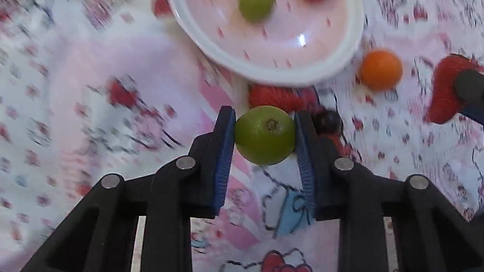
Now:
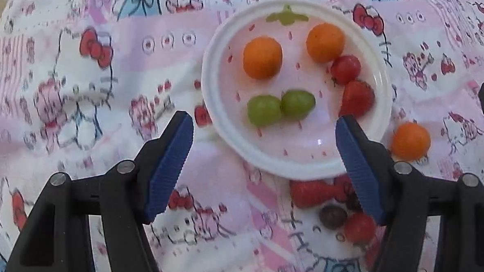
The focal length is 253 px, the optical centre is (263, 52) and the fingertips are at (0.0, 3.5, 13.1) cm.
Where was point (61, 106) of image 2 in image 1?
out of view
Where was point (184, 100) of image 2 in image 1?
out of view
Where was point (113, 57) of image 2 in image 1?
out of view
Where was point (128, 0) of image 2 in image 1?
out of view
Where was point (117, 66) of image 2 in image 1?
out of view
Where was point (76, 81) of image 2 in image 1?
out of view
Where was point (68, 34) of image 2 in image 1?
out of view
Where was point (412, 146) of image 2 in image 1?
[383, 73]
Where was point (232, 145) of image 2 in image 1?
[191, 37]
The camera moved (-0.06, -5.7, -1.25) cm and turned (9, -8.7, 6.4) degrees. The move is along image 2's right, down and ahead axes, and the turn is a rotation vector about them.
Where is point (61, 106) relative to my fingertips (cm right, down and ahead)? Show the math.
Same point in image 1: out of view, so can't triangulate
Estimated depth ≈ 18.8 cm
Right of the camera ≈ -20.1 cm
Down from the camera ≈ 5.4 cm
Offset = (right, down, depth) - fingertips = (-20.1, 5.4, 18.8) - (0.0, 3.5, 13.1) = (-20.1, 1.9, 5.7) cm
Is that point where the fingertips would close? no
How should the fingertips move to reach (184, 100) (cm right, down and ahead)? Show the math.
Same point in image 1: out of view, so can't triangulate
Estimated depth ≈ 22.7 cm
Right of the camera ≈ -7.4 cm
Down from the camera ≈ 4.6 cm
Offset = (right, down, depth) - fingertips = (-7.4, 4.6, 22.7) - (0.0, 3.5, 13.1) = (-7.4, 1.1, 9.6) cm
Is that point where the fingertips would close? no
